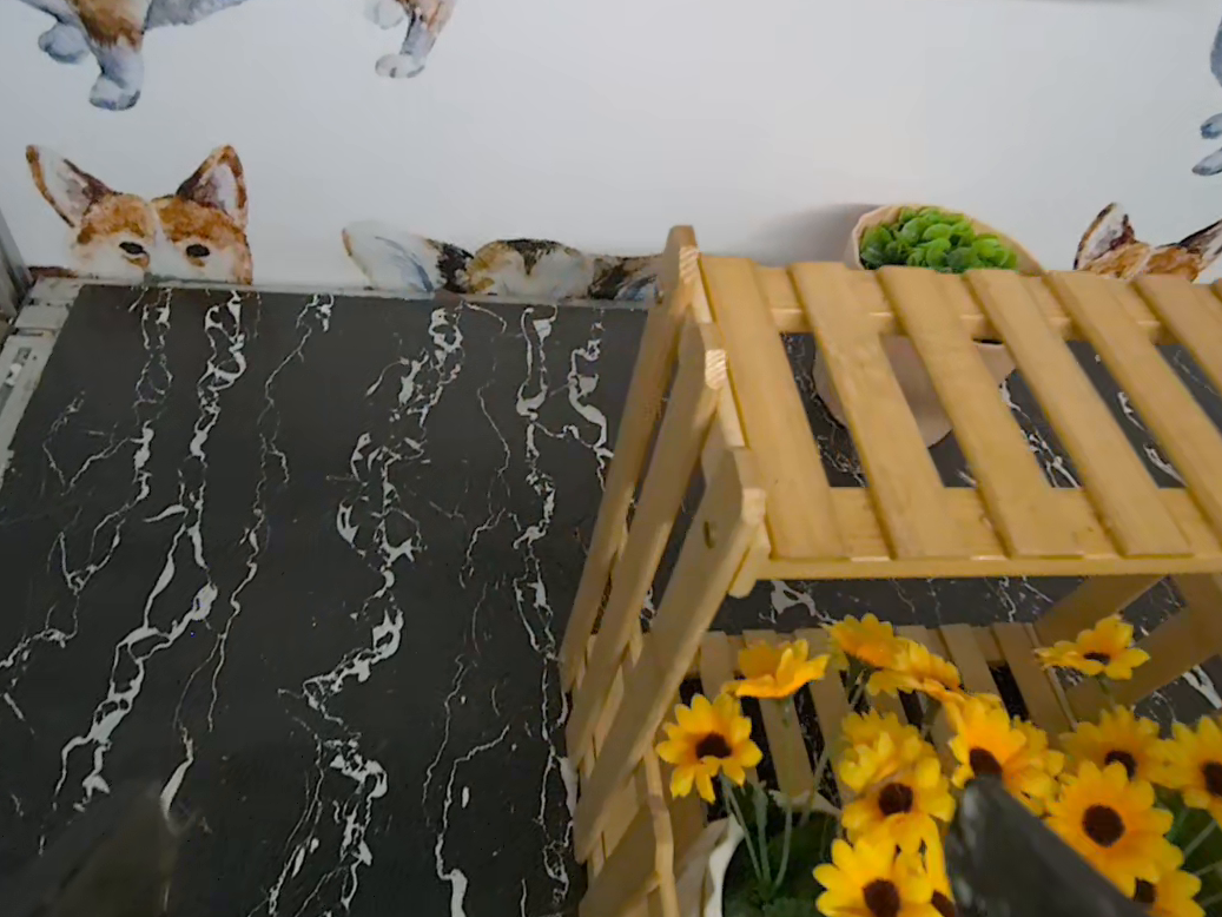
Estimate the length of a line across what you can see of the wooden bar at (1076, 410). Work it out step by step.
Actual span ≈ 9.3 cm
Opposite edges: (995, 269), (1158, 553)
Span in pixels = √((1158 − 995)² + (553 − 269)²) = 327 px
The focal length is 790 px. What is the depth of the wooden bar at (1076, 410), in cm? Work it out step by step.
Distance = focal length × actual span ÷ span in pixels = 790 × 9.3 ÷ 327 = 22.5 cm
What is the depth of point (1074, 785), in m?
0.267
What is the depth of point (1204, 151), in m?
0.614
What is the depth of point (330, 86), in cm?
51.6
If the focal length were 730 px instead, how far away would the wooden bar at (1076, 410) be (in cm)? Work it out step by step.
Distance = focal length × actual span ÷ span in pixels = 730 × 9.3 ÷ 327 = 20.8 cm
